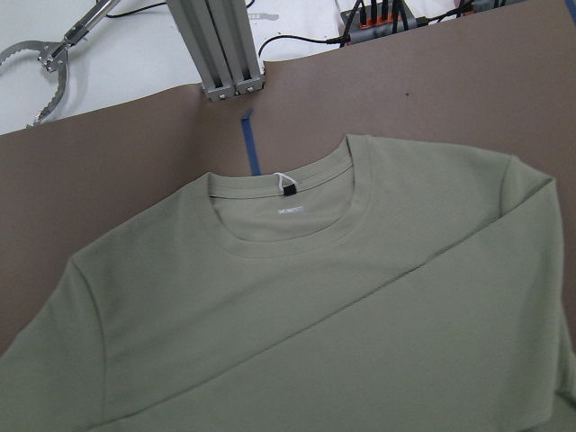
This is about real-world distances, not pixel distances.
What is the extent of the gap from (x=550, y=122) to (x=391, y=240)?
22.0 cm

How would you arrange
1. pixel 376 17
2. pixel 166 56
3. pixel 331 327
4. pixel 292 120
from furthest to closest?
1. pixel 166 56
2. pixel 376 17
3. pixel 292 120
4. pixel 331 327

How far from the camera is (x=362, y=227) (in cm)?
43.7

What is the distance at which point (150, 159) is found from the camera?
1.550 ft

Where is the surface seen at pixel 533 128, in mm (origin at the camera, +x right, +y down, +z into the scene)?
(265, -94, 451)

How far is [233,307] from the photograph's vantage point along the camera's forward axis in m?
0.426

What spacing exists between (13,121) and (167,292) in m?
0.396

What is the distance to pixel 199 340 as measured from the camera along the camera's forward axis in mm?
421

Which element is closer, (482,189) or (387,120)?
(482,189)

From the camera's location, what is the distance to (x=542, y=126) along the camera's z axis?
451 millimetres

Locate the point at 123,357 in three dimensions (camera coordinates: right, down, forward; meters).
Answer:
(-0.168, 0.145, 0.421)

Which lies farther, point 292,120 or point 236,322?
point 292,120

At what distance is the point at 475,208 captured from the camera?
17.05 inches

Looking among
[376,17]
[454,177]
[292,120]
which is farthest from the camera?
[376,17]

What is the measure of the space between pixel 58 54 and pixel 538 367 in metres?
0.715

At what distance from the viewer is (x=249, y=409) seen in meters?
0.402

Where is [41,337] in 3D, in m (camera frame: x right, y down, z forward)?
(-0.258, 0.129, 0.433)

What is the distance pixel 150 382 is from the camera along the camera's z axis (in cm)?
41.4

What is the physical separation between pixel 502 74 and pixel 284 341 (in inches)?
14.94

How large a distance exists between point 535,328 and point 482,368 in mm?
62

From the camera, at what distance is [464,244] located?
1.390 ft

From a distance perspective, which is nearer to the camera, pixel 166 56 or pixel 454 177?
pixel 454 177

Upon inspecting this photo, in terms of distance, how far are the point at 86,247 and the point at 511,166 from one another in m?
0.454
